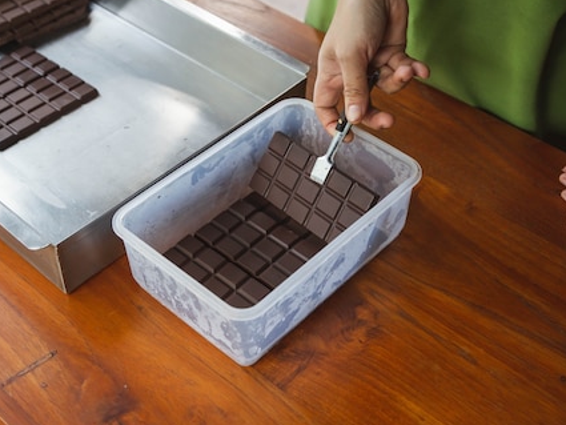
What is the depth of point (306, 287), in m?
0.850
